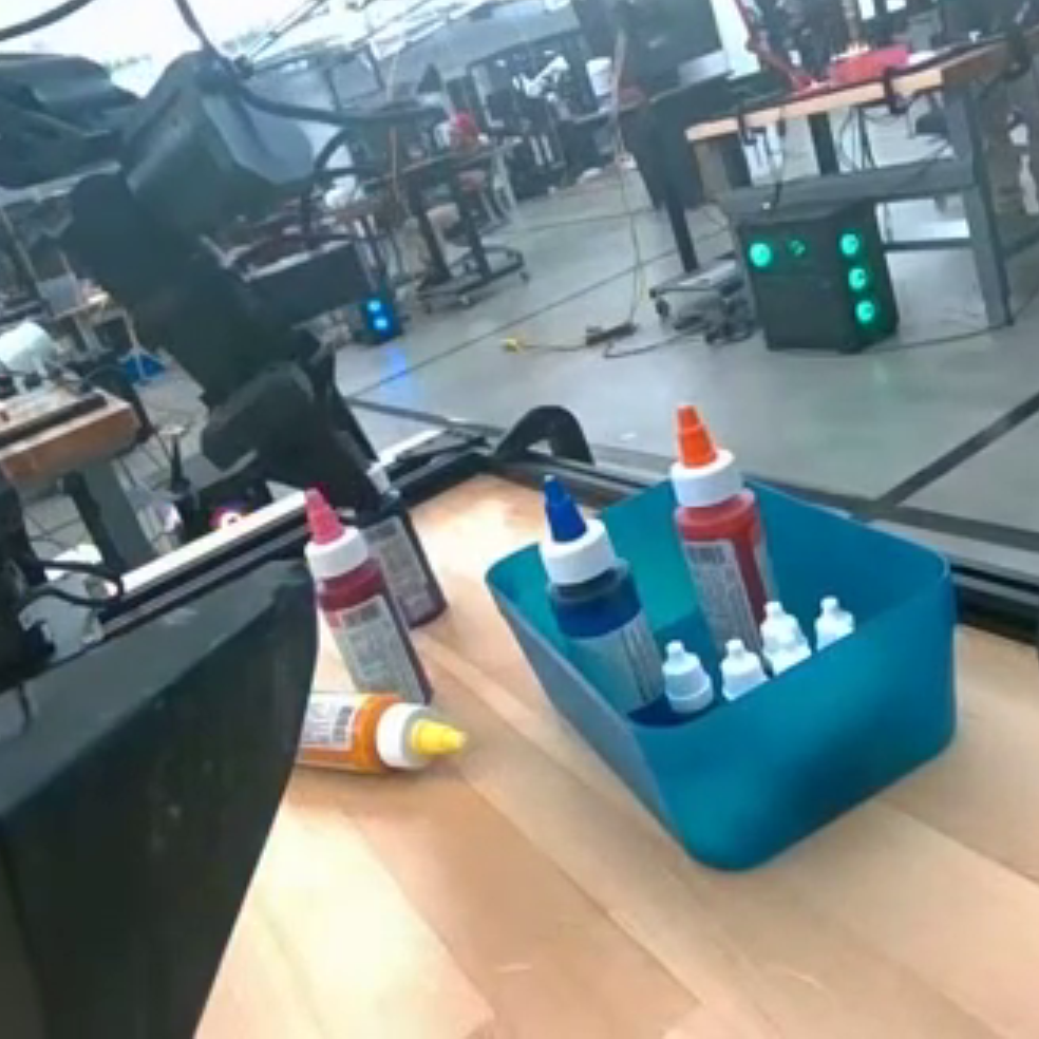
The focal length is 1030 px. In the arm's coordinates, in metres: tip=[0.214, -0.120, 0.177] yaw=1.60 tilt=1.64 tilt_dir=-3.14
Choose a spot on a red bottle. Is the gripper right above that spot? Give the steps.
Red bottle: pixel (720, 527)
Where the gripper would land: below the picture
Error right in the picture ~ 0.014 m
Error up in the picture ~ 0.265 m
Picture right, in the arm's axes = (cos(yaw), sin(yaw)) = (cos(1.60), sin(1.60)) = (-0.029, 1.000)
Picture up, in the arm's axes = (-sin(yaw), cos(yaw)) = (-1.000, -0.029)
Move = error right * picture right + error up * picture up = 0.014 * (-0.029, 1.000) + 0.265 * (-1.000, -0.029) = (-0.265, 0.006) m
New position = tip + move = (0.214, -0.120) + (-0.265, 0.006) = (-0.051, -0.114) m
Length of the move = sqrt((-0.265)**2 + 0.006**2) = 0.265 m
Lined up (within 0.02 m)? 0.265 >= 0.02, so no
